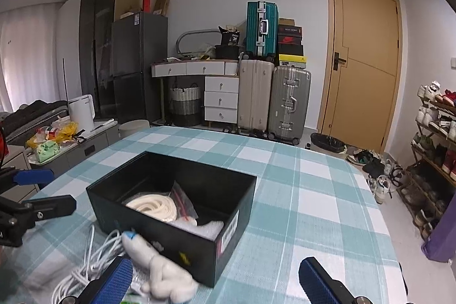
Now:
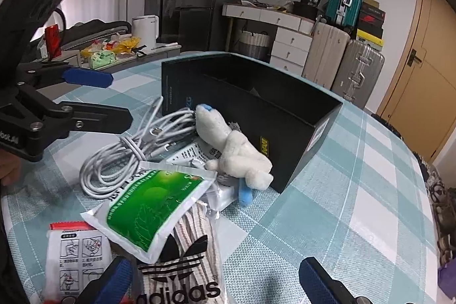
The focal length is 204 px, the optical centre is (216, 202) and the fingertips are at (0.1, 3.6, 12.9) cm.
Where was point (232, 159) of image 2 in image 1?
[156, 286]
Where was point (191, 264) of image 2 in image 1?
out of view
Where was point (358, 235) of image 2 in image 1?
[298, 298]
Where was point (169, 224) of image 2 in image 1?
out of view
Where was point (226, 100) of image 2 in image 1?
[146, 222]
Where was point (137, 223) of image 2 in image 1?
out of view
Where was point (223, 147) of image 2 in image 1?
[149, 271]
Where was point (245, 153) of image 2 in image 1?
[167, 275]
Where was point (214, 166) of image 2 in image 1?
[147, 289]
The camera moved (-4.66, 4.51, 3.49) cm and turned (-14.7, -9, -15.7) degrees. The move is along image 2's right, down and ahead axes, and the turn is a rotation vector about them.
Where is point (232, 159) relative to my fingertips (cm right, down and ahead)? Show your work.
Match in image 1: (156, 286)
Lens distortion: too large to triangulate
Depth ≈ 13.9 cm
Right of the camera = (x − centre x) × depth / focal length = (232 − 216) × 13.9 / 204 = 1.1 cm
Down from the camera = (y − centre y) × depth / focal length = (159 − 202) × 13.9 / 204 = -2.9 cm
Offset = (right, down, depth) − fingertips = (1.1, -2.9, 13.9) − (0.1, 3.6, 12.9) = (1.0, -6.5, 1.0) cm
Would closing now pinch that exact spot? no
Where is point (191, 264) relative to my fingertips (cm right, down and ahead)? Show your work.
Match in image 1: out of view, so can't triangulate
Depth ≈ 10.5 cm
Right of the camera = (x − centre x) × depth / focal length = (191 − 216) × 10.5 / 204 = -1.3 cm
Down from the camera = (y − centre y) × depth / focal length = (264 − 202) × 10.5 / 204 = 3.2 cm
Offset = (right, down, depth) − fingertips = (-1.3, 3.2, 10.5) − (0.1, 3.6, 12.9) = (-1.4, -0.4, -2.4) cm
Would closing now pinch that exact spot? yes
